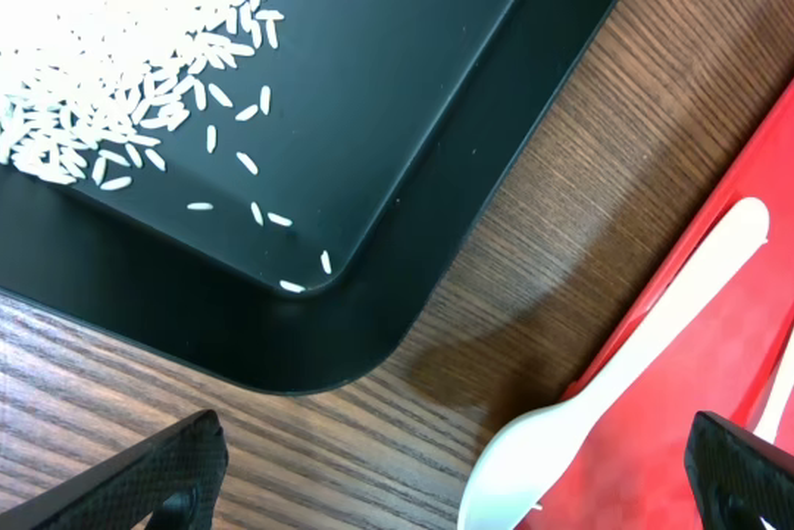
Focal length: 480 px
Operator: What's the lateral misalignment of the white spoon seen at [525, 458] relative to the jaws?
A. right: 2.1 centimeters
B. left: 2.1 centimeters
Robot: A
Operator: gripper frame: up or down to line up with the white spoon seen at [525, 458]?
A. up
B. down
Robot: B
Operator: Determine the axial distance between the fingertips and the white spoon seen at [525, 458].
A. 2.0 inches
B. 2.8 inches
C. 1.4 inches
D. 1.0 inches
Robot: C
